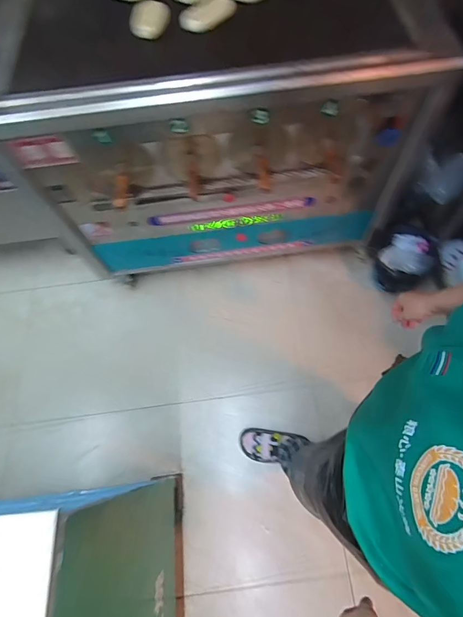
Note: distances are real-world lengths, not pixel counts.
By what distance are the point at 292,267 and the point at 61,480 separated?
47.44 inches

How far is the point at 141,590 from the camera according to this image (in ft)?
3.699

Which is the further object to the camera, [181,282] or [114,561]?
[181,282]

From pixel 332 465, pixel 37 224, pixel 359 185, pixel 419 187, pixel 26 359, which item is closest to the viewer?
pixel 332 465

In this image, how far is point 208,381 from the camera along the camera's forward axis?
57.16 inches

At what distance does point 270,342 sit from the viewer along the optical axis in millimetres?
1442

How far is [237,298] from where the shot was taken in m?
1.505

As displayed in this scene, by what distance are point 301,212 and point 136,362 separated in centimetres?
90.5

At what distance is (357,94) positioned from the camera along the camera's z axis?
2.596 ft

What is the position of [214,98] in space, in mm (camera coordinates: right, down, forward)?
(-36, -485, 774)

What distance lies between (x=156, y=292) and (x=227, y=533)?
95.2 centimetres

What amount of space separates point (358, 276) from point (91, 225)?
1083mm

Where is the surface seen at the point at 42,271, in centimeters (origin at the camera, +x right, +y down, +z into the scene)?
(-87.7, -18.2, 167.3)

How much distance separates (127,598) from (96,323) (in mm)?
949

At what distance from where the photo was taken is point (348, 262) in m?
1.561

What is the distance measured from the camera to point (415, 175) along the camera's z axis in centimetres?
117.9

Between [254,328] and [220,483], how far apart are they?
0.585m

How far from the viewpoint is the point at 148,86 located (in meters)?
0.776

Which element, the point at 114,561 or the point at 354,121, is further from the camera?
the point at 114,561

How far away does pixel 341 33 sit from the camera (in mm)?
957

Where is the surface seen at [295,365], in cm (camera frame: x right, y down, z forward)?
(26.3, 22.3, 141.3)

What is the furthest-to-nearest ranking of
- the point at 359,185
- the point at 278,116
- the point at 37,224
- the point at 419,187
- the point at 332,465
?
1. the point at 37,224
2. the point at 419,187
3. the point at 359,185
4. the point at 278,116
5. the point at 332,465

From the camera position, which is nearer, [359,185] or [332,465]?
[332,465]
